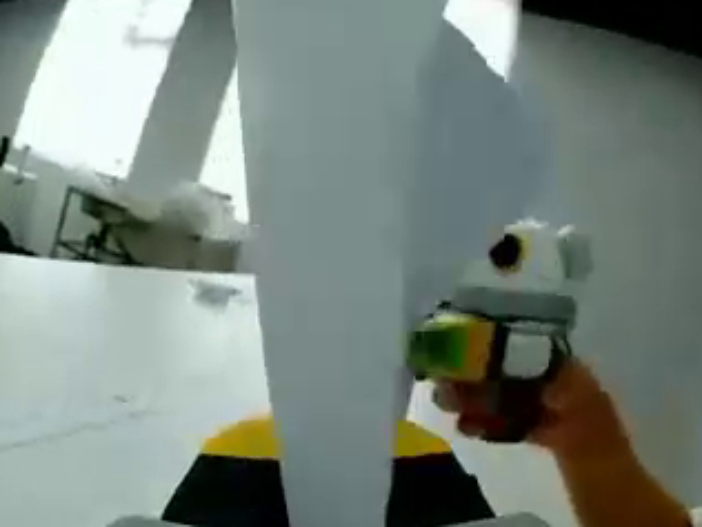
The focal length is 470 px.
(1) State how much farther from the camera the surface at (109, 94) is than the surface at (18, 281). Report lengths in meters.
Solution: 2.54
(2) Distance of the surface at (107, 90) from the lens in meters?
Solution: 3.26
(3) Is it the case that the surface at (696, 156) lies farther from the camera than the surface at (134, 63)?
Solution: No.
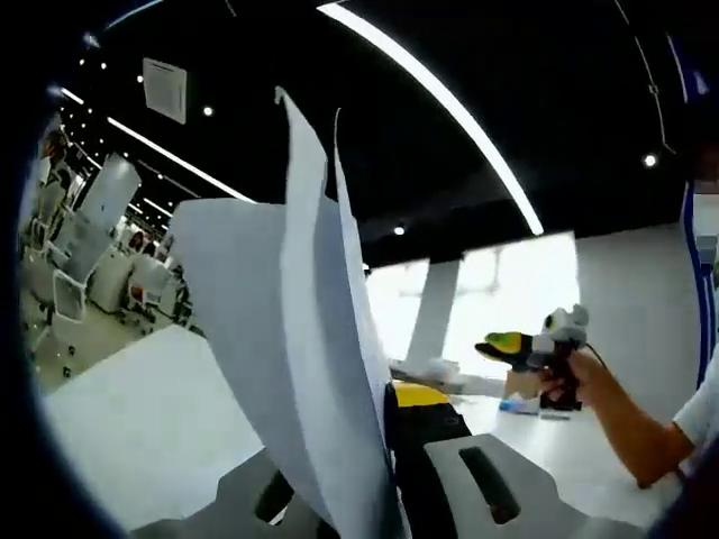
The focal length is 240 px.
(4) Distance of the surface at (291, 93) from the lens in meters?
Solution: 1.83
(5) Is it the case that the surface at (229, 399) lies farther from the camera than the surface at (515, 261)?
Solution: No.
